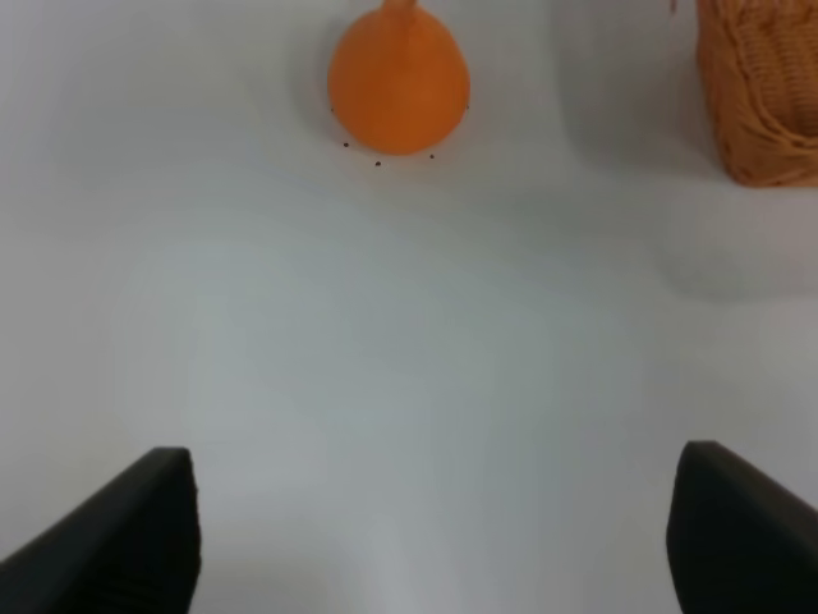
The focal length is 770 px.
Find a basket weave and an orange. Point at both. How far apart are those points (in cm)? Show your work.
Basket weave: at (757, 44), depth ≈ 49.3 cm
Orange: at (399, 70), depth ≈ 42.0 cm
Offset across the image ≈ 22.7 cm
Depth offset = 49.3 - 42.0 = 7.3 cm
Straight-line distance = √(offset across the image² + depth offset²) = √(22.7² + 7.3²) = 23.8 cm
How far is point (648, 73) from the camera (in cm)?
49.9
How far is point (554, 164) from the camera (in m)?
0.476
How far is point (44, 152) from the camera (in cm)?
47.0
